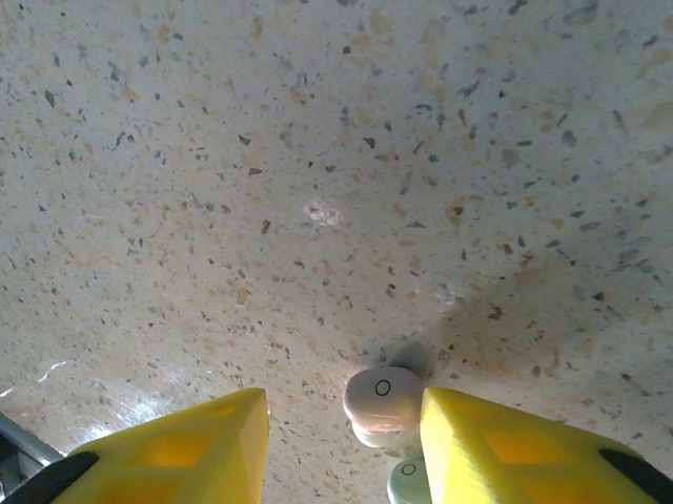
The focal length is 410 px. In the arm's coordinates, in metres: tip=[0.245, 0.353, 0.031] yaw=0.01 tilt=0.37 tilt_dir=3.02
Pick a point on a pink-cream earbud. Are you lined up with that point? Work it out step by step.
Pink-cream earbud: at (382, 404)
Where the gripper would land: (361, 375)
Gap right in the image ≈ 0.007 m
Gap up in the image ≈ -0.004 m
Image right, in the arm's axes = (cos(yaw), sin(yaw)) = (cos(0.01), sin(0.01)) = (1.000, 0.010)
Image up, in the arm's axes = (-sin(yaw), cos(yaw)) = (-0.010, 1.000)
Move = gap right × image right + gap up × image up = 0.007 × (1.000, 0.010) + (-0.004) × (-0.010, 1.000) = (0.007, -0.004) m
Goal = tip + move = (0.245, 0.353) + (0.007, -0.004) = (0.252, 0.349) m
Distance to move = √(0.007² + (-0.004)²) = 0.008 m
Lined up (within 0.02 m)? 0.008 < 0.02, so yes
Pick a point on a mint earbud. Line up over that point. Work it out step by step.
Mint earbud: at (408, 484)
Where the gripper would land: (361, 375)
Gap right in the image ≈ 0.015 m
Gap up in the image ≈ -0.034 m
Image right, in the arm's axes = (cos(yaw), sin(yaw)) = (cos(0.01), sin(0.01)) = (1.000, 0.010)
Image up, in the arm's axes = (-sin(yaw), cos(yaw)) = (-0.010, 1.000)
Move = gap right × image right + gap up × image up = 0.015 × (1.000, 0.010) + (-0.034) × (-0.010, 1.000) = (0.015, -0.034) m
Goal = tip + move = (0.245, 0.353) + (0.015, -0.034) = (0.260, 0.319) m
Distance to move = √(0.015² + (-0.034)²) = 0.037 m
Lined up to begin with (within 0.02 m)? 0.037 ≥ 0.02, so no
